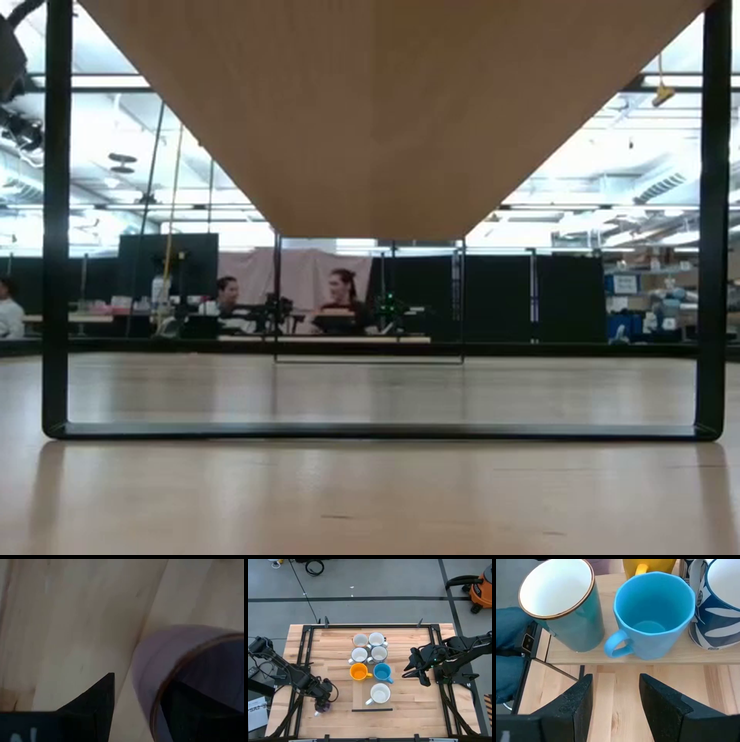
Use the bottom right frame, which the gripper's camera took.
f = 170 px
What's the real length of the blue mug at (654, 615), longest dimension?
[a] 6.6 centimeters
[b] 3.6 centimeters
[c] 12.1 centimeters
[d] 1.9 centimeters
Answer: c
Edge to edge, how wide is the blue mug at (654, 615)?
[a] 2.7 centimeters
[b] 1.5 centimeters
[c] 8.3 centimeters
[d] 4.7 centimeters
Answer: c
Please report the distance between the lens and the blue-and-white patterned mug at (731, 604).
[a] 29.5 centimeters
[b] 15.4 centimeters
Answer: b
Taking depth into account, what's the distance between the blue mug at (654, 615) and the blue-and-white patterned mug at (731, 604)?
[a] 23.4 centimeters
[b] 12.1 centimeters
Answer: b
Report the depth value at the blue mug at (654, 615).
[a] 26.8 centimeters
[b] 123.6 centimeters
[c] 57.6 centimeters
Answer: a
